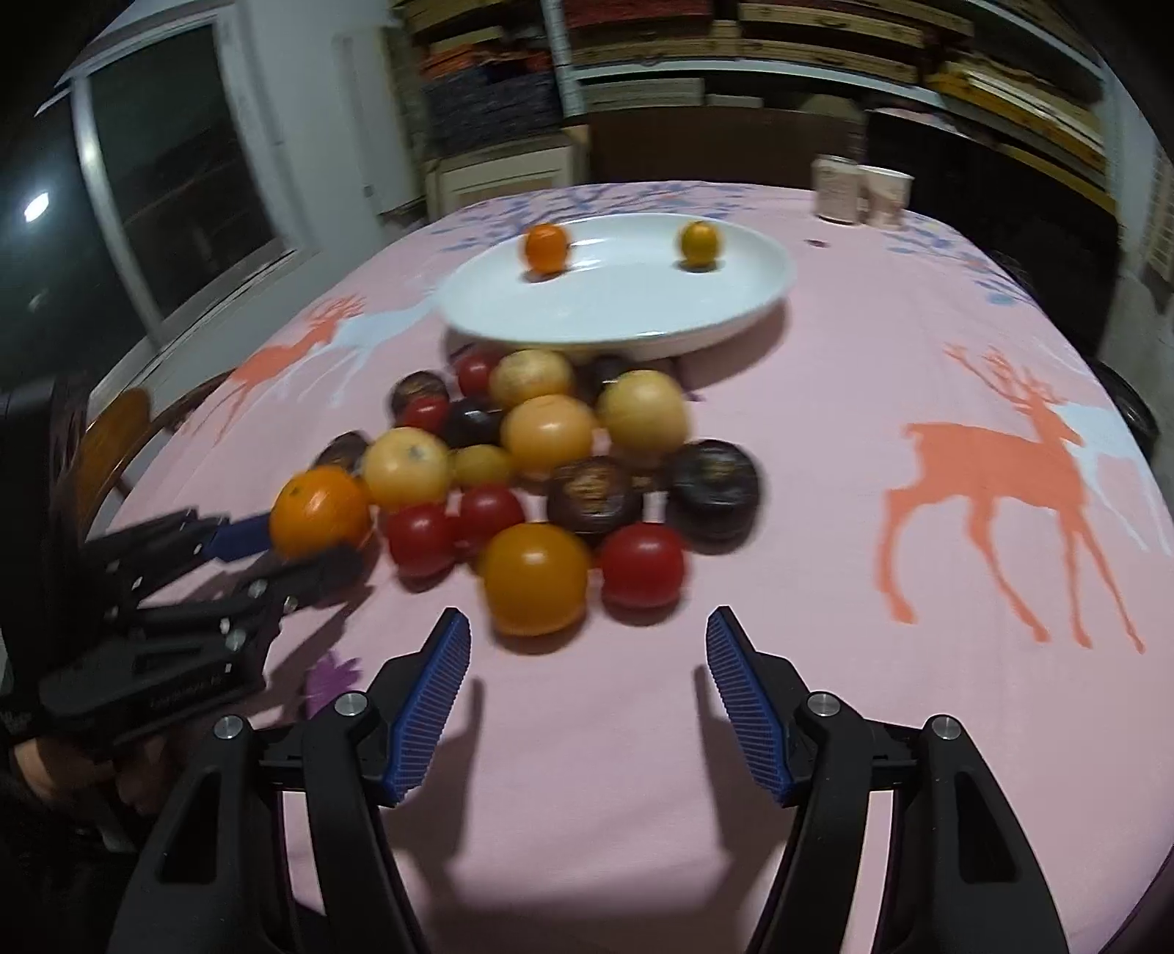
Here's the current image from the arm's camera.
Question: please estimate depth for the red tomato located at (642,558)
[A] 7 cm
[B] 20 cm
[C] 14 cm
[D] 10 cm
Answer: C

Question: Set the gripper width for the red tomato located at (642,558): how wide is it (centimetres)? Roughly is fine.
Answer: 3 cm

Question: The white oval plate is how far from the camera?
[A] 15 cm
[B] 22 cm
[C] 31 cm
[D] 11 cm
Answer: C

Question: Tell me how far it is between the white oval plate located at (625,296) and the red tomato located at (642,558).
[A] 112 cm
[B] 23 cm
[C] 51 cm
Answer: B

